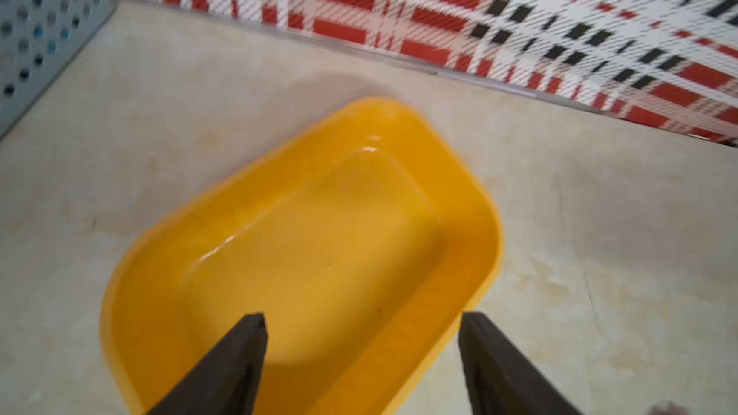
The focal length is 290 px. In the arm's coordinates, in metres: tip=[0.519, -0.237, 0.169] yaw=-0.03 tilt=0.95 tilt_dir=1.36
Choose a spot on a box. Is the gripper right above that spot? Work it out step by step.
Box: at (347, 231)
Spot straight below the gripper: (314, 321)
Gap right in the image ≈ 0.024 m
Gap up in the image ≈ 0.067 m
Image right, in the arm's axes = (cos(yaw), sin(yaw)) = (cos(-0.03), sin(-0.03)) = (1.000, -0.030)
Image up, in the arm's axes = (-sin(yaw), cos(yaw)) = (0.030, 1.000)
Move = gap right · image right + gap up · image up = 0.024 · (1.000, -0.030) + 0.067 · (0.030, 1.000) = (0.026, 0.066) m
New position = tip + move = (0.519, -0.237) + (0.026, 0.066) = (0.545, -0.171) m
Distance to move = √(0.026² + 0.066²) = 0.071 m
Lined up (within 0.02 m)? 0.071 ≥ 0.02, so no
